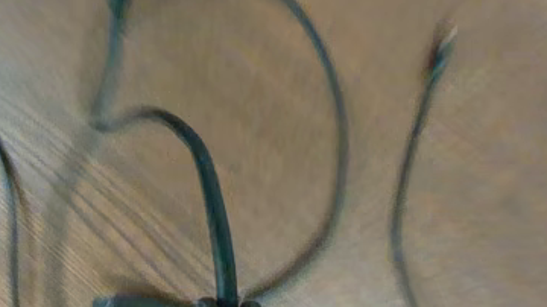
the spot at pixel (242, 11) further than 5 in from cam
yep
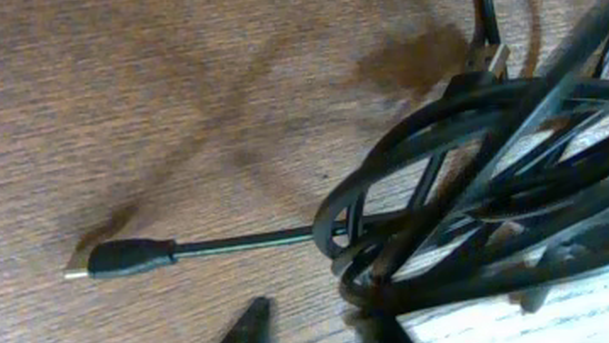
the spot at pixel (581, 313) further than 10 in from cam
nope
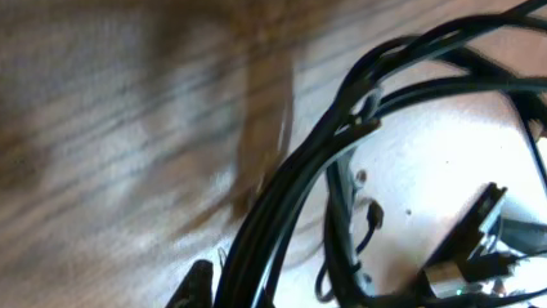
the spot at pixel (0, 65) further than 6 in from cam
nope
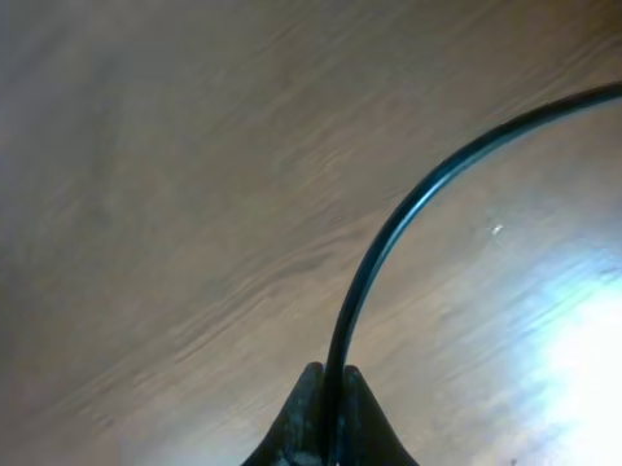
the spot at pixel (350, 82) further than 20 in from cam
nope
